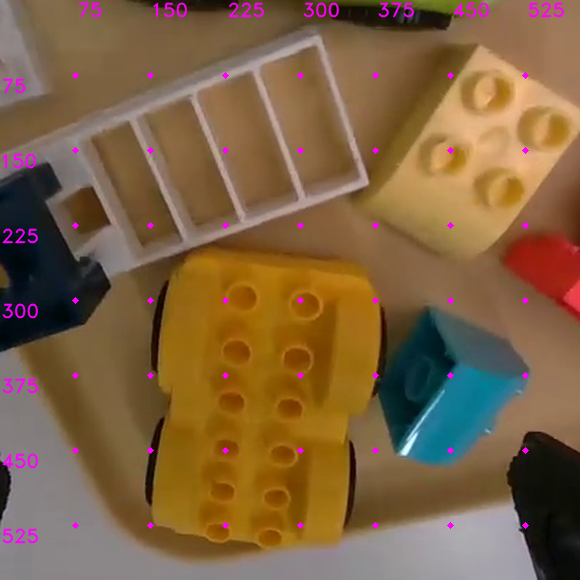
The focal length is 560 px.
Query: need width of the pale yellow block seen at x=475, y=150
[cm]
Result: 3.5 centimetres.
